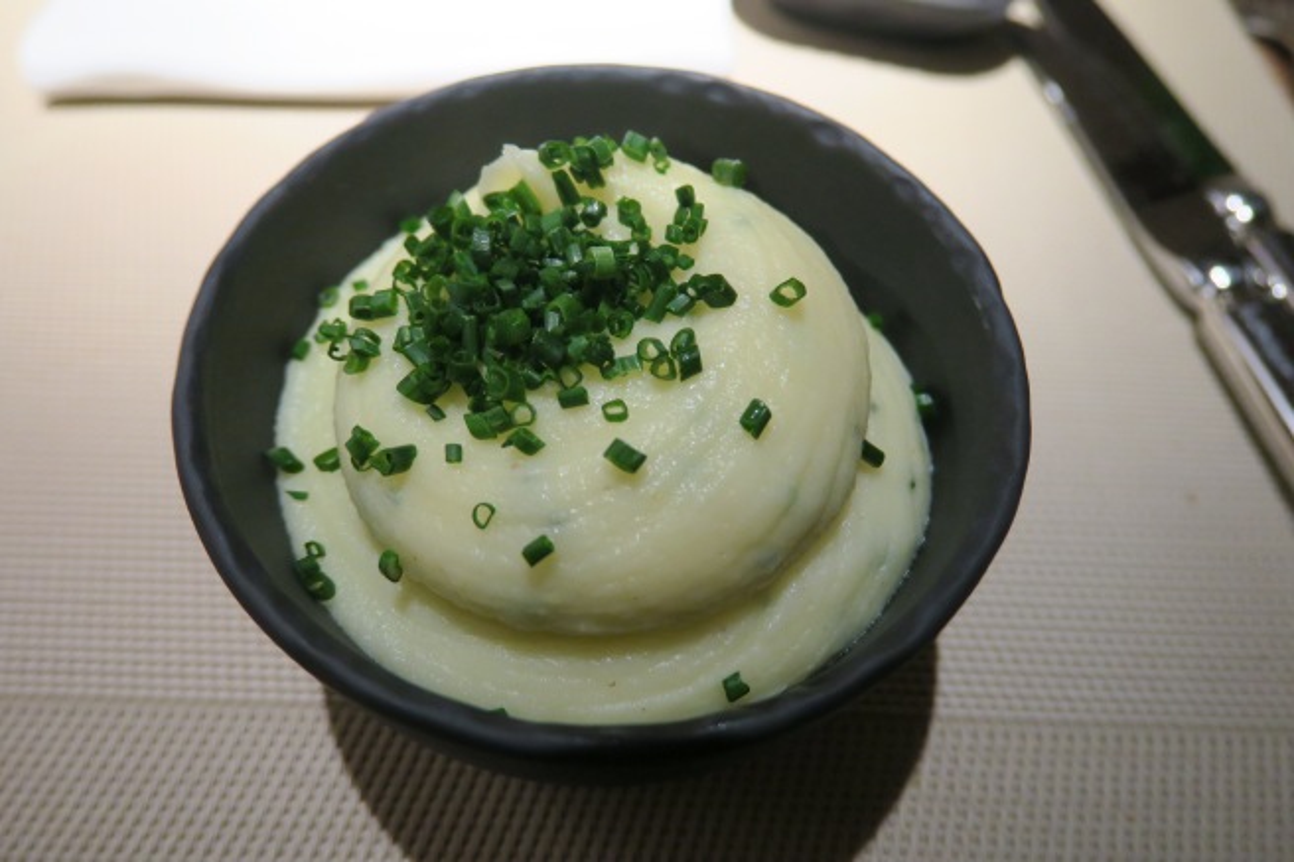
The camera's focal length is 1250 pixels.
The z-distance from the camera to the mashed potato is eighteen centimetres.
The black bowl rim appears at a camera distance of fifteen centimetres.
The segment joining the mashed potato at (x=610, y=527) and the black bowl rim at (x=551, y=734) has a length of three centimetres.
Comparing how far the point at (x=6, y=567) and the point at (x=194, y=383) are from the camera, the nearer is the point at (x=194, y=383).
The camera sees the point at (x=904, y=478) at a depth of twenty centimetres.
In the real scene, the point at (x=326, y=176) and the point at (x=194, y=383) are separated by five centimetres, point to point.
